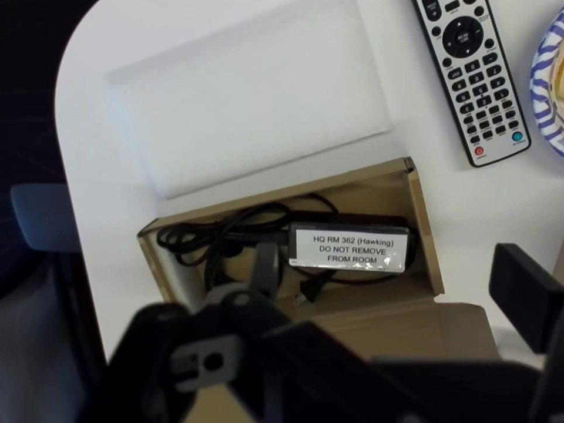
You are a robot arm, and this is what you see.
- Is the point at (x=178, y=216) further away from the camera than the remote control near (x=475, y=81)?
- Yes
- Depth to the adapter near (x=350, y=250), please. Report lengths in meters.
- Around 0.381 m
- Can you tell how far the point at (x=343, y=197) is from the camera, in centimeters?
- Around 40.0 cm
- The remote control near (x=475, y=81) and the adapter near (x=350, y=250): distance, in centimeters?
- Around 17.2 cm
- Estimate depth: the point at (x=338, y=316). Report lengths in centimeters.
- Around 40.0 cm
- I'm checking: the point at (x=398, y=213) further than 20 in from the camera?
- No
